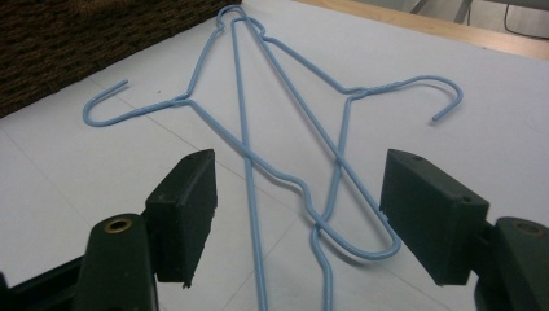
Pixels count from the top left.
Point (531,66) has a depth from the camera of 28.6cm.
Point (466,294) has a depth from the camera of 15.0cm.
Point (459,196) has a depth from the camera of 6.9cm.
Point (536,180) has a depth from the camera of 19.6cm.
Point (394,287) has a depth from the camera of 15.5cm.
